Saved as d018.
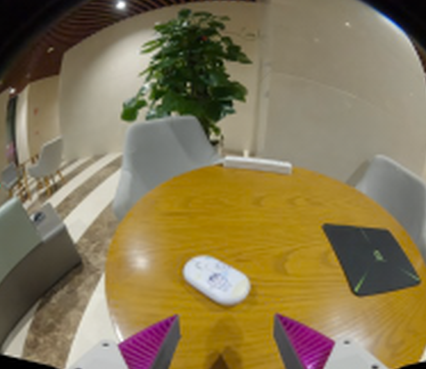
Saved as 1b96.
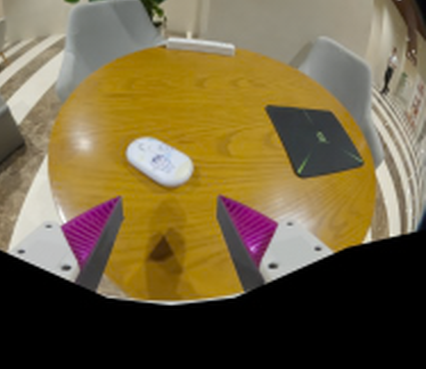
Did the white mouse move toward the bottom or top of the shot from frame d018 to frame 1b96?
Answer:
top
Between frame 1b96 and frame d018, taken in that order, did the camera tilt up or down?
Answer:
up
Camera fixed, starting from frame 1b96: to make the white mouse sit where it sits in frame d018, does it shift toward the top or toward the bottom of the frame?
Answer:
toward the bottom
